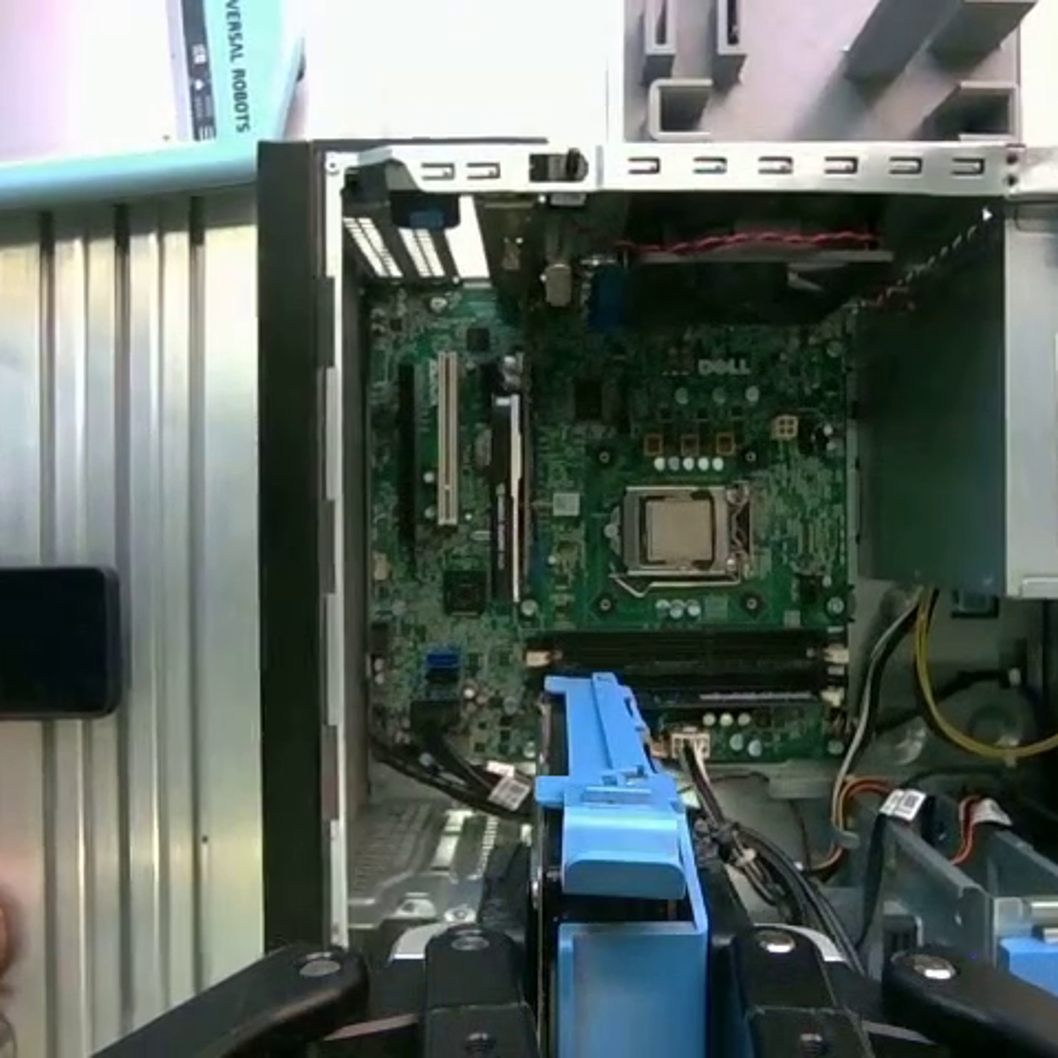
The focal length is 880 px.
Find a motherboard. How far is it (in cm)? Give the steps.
Location: (620, 501)
Opposite edges: (371, 524), (847, 524)
Size in the image = 847 - 371 = 476 px
True size ≈ 24.3 cm
Distance from the camera = focal length · true size / size in the image = 880 · 24.3 / 476 = 44.9 cm
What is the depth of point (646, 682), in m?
0.438
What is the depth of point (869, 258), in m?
0.303
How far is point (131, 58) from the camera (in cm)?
42.9
